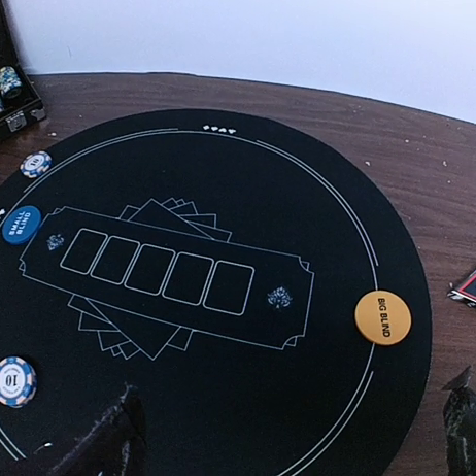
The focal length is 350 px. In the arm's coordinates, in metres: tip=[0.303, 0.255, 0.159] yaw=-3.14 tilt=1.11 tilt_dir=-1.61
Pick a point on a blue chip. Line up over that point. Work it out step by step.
Blue chip: pixel (22, 224)
Where the gripper would land: (276, 446)
Gap right in the image ~ -0.266 m
Gap up in the image ~ 0.168 m
Image right, in the arm's axes = (cos(yaw), sin(yaw)) = (cos(-3.14), sin(-3.14)) = (-1.000, -0.002)
Image up, in the arm's axes = (-sin(yaw), cos(yaw)) = (0.002, -1.000)
Move = gap right * image right + gap up * image up = -0.266 * (-1.000, -0.002) + 0.168 * (0.002, -1.000) = (0.266, -0.167) m
Target = tip + move = (0.303, 0.255) + (0.266, -0.167) = (0.569, 0.088) m
Distance to move = sqrt(0.266**2 + (-0.167)**2) = 0.314 m
Lined up before the move (within 0.02 m)? 0.314 >= 0.02, so no
